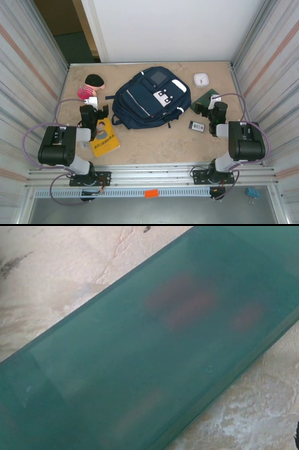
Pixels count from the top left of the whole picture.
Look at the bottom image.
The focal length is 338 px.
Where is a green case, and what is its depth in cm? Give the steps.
Location: (158, 359)
Endpoints: (98, 294), (190, 422)
Span in pixels = √((190 - 98)² + (422 - 294)²) = 158 px
Physical span ≈ 7.0 cm
Distance = focal length · physical span / span in pixels = 338 · 7.0 / 158 = 15.0 cm
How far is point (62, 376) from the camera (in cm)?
13.7
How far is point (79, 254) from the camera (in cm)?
21.3
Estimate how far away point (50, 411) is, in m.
0.129
